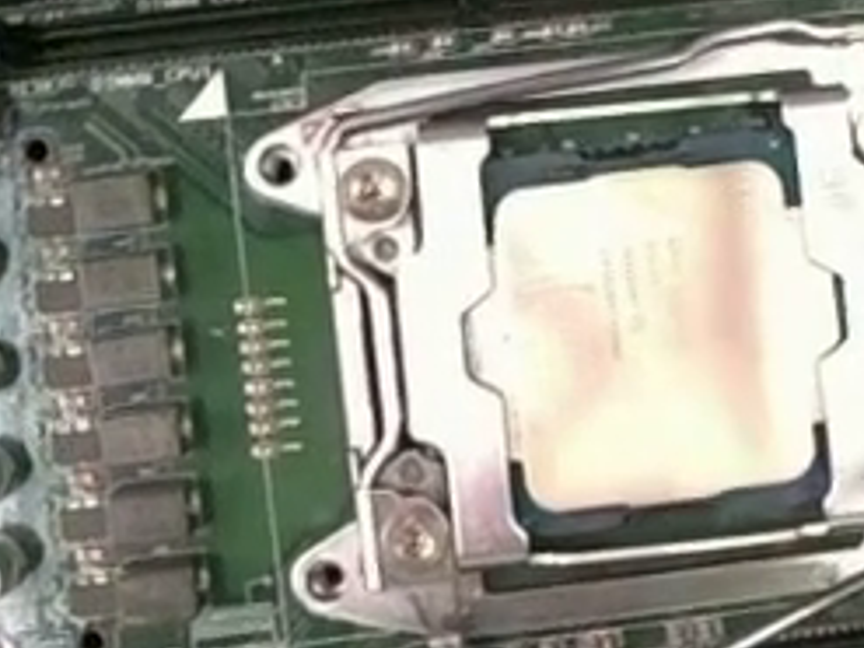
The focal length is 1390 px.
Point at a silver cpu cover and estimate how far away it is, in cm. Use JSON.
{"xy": [659, 338], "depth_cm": 18.2}
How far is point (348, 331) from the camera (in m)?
0.184
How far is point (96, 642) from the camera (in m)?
0.185
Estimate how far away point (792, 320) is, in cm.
18.4
